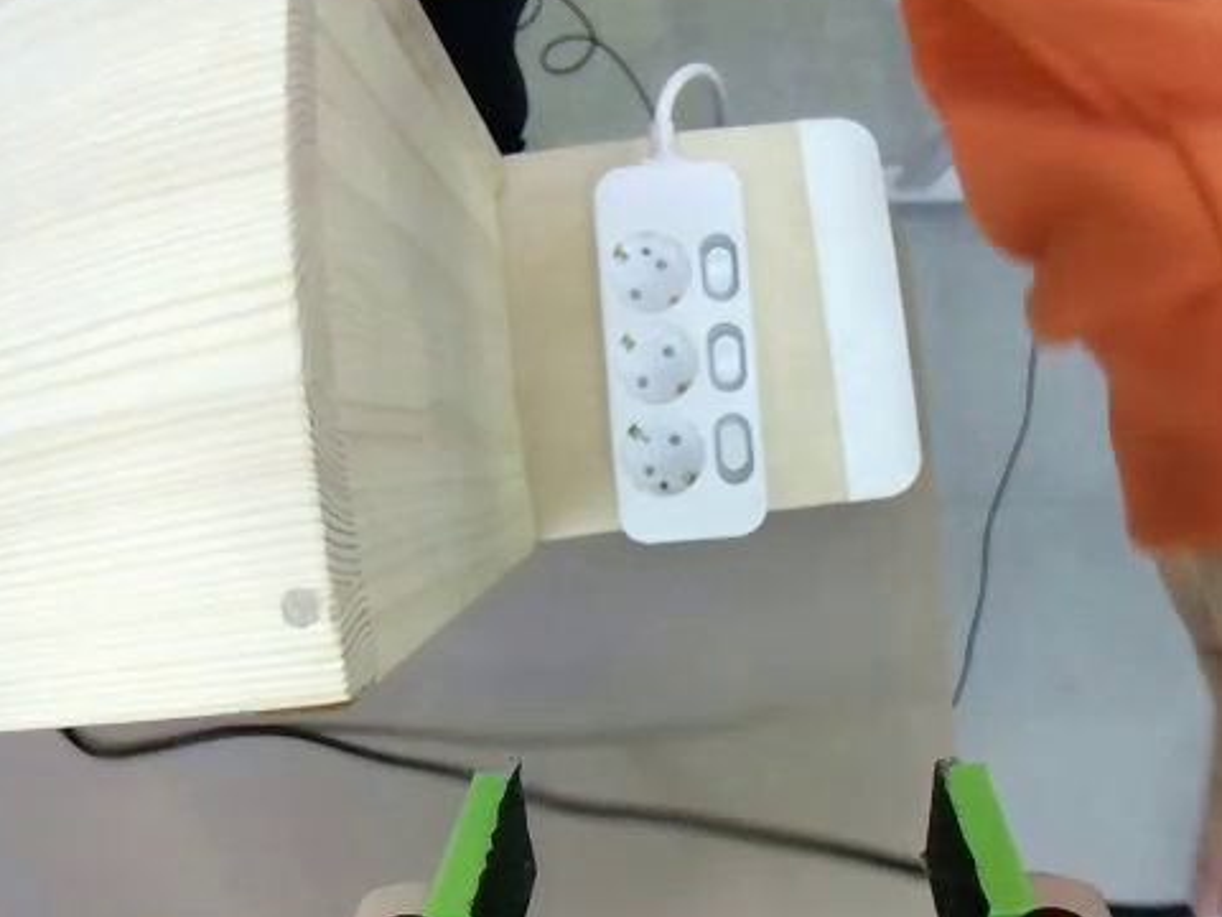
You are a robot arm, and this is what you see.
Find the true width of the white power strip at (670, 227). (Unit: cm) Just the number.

6.7

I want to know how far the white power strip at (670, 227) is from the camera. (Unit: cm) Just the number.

40.4

